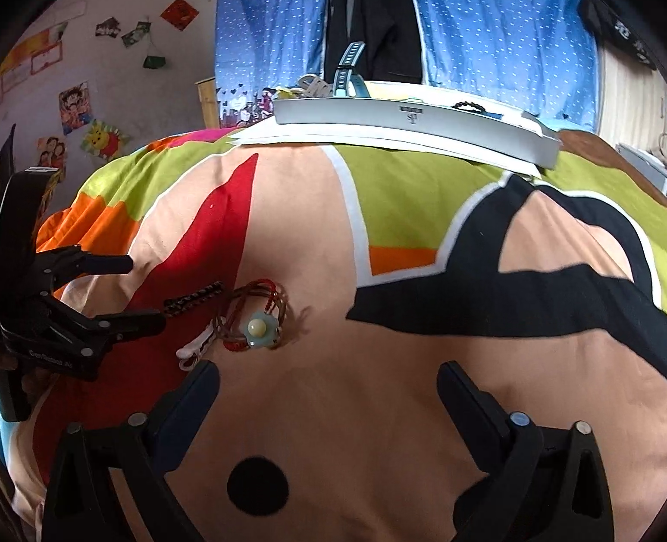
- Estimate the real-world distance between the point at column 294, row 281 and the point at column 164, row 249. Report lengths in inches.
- About 6.1 in.
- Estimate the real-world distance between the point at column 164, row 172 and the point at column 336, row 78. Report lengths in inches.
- About 11.0 in.
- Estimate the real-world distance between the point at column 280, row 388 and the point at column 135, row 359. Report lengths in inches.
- About 4.5 in.
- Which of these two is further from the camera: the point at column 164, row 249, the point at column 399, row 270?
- The point at column 164, row 249.
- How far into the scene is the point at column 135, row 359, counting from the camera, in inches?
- About 5.7 in.
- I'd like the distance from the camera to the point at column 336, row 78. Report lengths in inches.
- About 9.9 in.
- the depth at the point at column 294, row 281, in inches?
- About 8.0 in.
